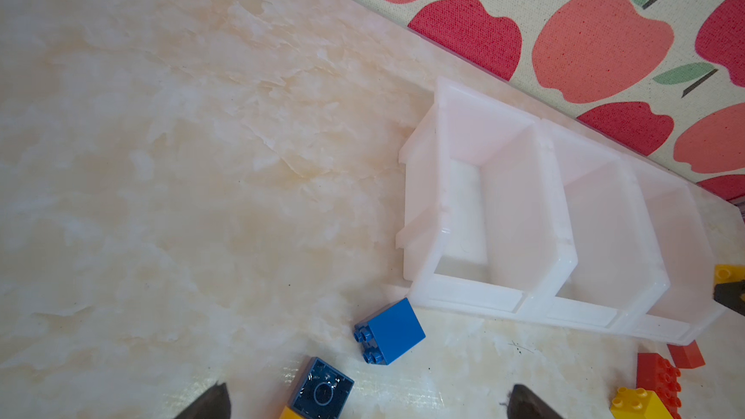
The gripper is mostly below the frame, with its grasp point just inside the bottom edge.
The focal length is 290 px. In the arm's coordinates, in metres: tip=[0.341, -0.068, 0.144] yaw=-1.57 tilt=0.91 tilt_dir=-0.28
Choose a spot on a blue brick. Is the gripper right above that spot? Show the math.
Blue brick: pixel (322, 393)
Spot straight below the gripper: (308, 380)
Error right in the picture ~ 0.009 m
Error up in the picture ~ -0.008 m
Picture right, in the arm's axes = (cos(yaw), sin(yaw)) = (cos(-1.57), sin(-1.57)) = (0.001, -1.000)
Picture up, in the arm's axes = (-sin(yaw), cos(yaw)) = (1.000, 0.001)
Move = error right * picture right + error up * picture up = 0.009 * (0.001, -1.000) + (-0.008) * (1.000, 0.001) = (-0.008, -0.009) m
New position = tip + move = (0.341, -0.068) + (-0.008, -0.009) = (0.333, -0.077) m
Length of the move = sqrt((-0.008)**2 + (-0.009)**2) = 0.012 m
Lined up (within 0.02 m)? 0.012 < 0.02, so yes
